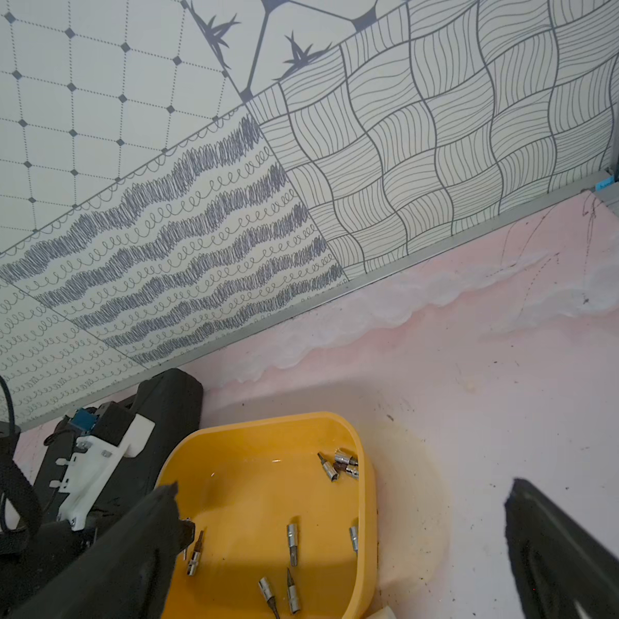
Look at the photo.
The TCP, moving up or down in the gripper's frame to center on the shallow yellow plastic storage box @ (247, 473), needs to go 26.2 centimeters down.
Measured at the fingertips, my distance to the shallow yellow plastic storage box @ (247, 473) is 35.7 centimeters.
